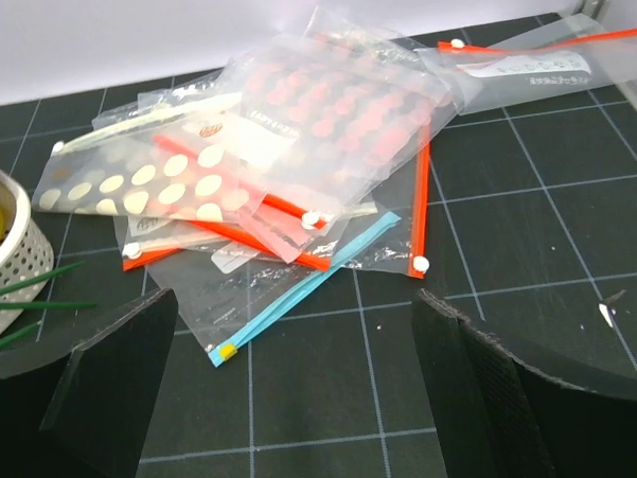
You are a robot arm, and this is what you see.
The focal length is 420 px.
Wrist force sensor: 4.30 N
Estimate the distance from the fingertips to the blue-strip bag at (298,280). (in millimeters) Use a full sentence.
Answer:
Distance from the claw tips to the blue-strip bag at (298,280) is estimated at 248 millimetres.
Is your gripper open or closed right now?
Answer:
My gripper is open, with a wide gap between its fingers.
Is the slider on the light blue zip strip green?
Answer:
No, it's yellow.
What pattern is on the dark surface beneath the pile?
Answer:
It has a grid of pale lines that form squares.
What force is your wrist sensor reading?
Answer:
4.30 N
